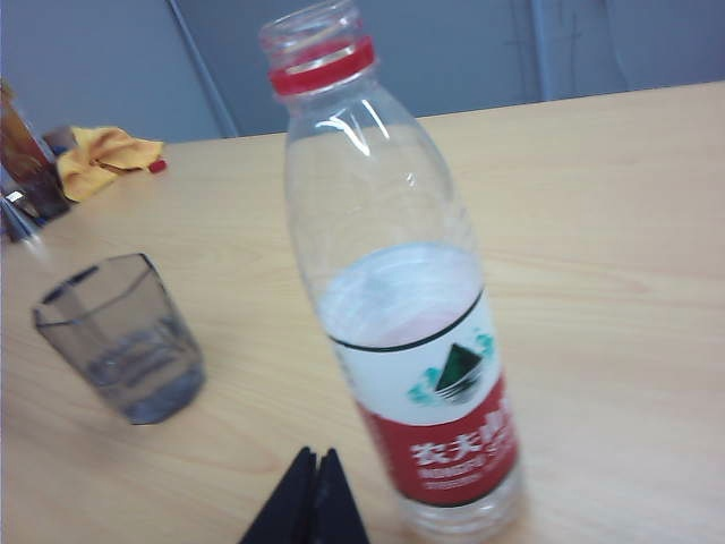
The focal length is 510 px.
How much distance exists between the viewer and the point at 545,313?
350 millimetres

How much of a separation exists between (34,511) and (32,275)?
456 mm

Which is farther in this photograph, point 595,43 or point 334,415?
point 595,43

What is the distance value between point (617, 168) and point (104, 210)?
760mm

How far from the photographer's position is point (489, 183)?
1.737ft

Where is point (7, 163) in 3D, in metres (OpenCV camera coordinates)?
(-0.602, -0.177, 0.860)

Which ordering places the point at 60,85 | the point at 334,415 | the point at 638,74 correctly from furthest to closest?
1. the point at 60,85
2. the point at 638,74
3. the point at 334,415

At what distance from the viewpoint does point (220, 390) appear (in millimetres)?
381

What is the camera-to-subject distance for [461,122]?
2.295 feet

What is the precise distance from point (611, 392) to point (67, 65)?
2336mm

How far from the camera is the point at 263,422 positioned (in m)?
0.341

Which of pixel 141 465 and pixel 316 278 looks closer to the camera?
pixel 316 278

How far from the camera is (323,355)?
381 mm

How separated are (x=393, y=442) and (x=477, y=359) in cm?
4.8

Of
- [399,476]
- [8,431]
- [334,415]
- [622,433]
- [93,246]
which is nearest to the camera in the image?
[399,476]

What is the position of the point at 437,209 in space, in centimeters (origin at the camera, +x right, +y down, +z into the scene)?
(2.2, -1.9, 16.1)

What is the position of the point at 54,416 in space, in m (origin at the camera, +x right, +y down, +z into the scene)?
(-0.251, 0.117, 0.414)

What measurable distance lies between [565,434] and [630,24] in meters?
1.651

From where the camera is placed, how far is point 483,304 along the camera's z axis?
0.591ft

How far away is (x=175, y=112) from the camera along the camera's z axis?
7.989 feet

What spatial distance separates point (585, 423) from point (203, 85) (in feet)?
8.683

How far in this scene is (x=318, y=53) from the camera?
141 millimetres

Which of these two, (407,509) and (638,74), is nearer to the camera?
(407,509)
